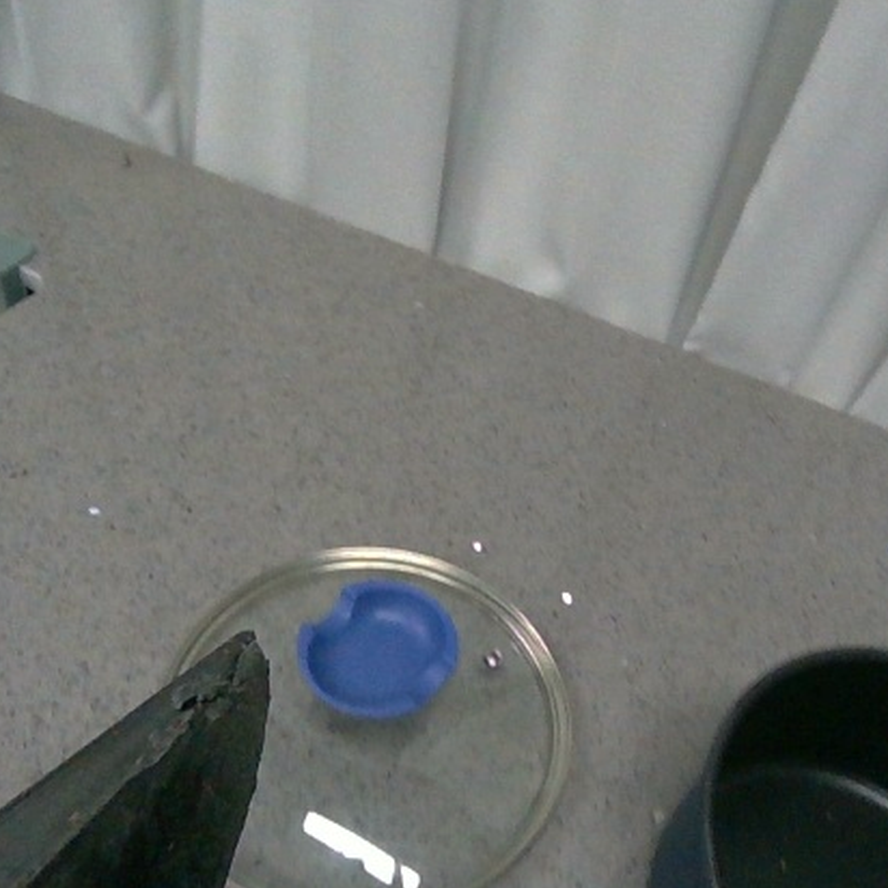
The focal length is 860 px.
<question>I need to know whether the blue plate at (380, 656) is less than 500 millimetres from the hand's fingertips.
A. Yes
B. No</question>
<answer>A</answer>
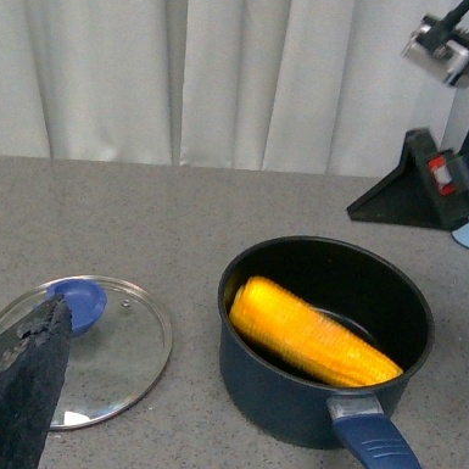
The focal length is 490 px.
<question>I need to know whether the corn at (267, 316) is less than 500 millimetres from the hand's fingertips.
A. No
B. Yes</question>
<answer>B</answer>
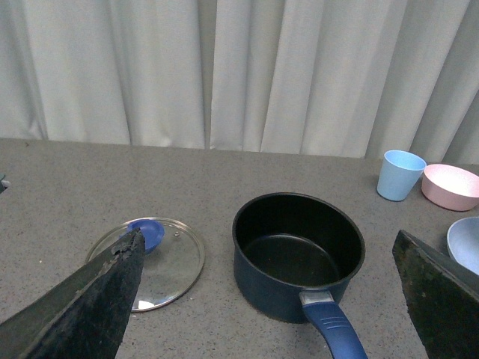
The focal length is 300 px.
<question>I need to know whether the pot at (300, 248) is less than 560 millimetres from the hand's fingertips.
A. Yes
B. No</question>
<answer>A</answer>
